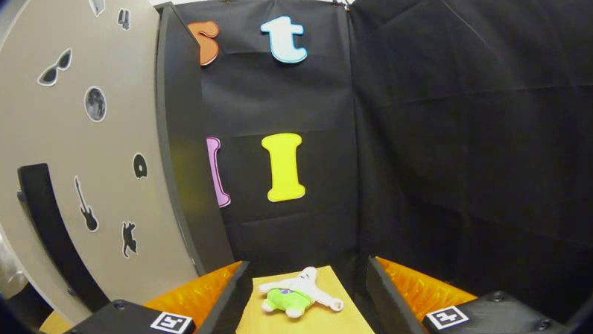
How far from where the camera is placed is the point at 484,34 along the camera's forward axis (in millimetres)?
321

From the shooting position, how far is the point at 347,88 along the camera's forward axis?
100.7 cm

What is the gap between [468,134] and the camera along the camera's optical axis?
1.531 ft

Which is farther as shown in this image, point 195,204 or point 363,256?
point 363,256

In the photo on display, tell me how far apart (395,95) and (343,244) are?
787mm

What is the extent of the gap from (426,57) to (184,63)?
2.138ft

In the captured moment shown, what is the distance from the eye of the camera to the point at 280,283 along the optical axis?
61.7cm

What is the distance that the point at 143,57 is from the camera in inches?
11.35

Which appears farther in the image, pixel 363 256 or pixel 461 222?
pixel 363 256

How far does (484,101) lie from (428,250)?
540 mm

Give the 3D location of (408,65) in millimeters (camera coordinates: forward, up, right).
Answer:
(632, 363, 355)

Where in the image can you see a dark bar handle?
(53, 232)

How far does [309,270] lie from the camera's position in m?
0.738

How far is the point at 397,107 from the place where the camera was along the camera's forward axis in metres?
0.741

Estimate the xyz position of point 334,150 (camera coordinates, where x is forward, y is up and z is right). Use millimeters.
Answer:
(1016, 78, 165)

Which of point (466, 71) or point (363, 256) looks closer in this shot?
point (466, 71)

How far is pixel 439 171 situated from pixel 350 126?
516 mm

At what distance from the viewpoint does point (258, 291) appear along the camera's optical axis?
68.9 cm
